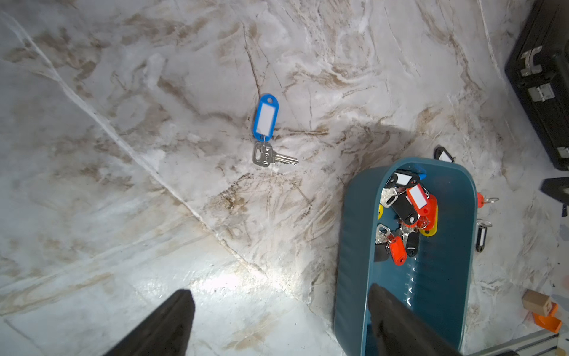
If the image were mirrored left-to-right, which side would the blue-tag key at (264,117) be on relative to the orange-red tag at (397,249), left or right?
Right.
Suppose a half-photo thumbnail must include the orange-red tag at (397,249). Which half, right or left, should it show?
Right.
